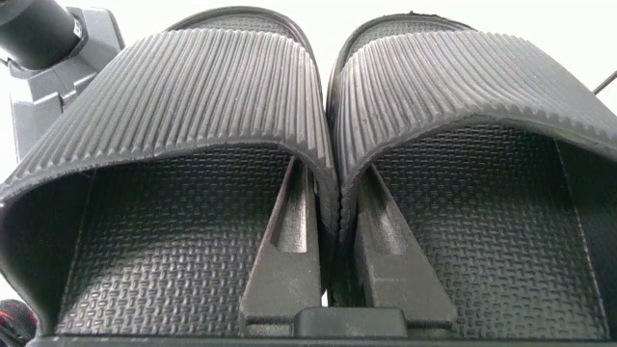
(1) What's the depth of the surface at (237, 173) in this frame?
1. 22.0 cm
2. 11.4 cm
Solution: 2
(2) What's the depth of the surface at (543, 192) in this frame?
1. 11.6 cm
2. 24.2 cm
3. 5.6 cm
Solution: 1
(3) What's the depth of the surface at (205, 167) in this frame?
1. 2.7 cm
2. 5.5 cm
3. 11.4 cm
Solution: 3
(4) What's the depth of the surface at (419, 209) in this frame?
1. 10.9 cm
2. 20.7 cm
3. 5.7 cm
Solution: 1
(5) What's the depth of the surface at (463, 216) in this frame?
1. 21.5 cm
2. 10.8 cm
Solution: 2
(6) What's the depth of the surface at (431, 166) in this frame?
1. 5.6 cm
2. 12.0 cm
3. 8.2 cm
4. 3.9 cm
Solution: 2
